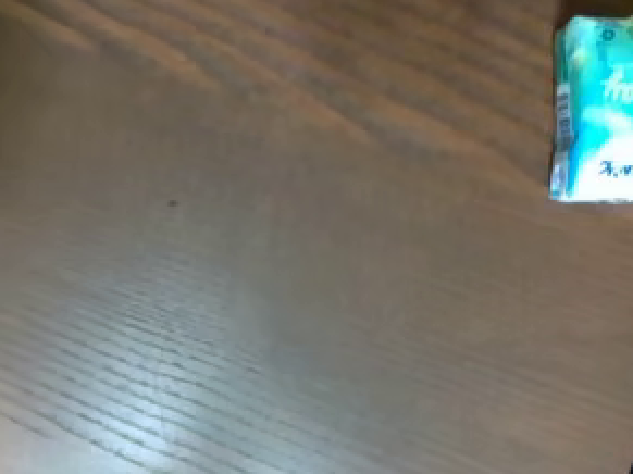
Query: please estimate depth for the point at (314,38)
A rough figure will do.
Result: About 32 centimeters.
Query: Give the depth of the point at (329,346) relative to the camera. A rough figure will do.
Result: I'd say 33 centimeters.
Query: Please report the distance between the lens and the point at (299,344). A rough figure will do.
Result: Approximately 33 centimeters.
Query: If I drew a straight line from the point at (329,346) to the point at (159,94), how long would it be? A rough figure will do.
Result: I'd say 14 centimeters.
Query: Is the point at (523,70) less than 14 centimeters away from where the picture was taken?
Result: No.
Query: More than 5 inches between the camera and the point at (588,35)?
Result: Yes.
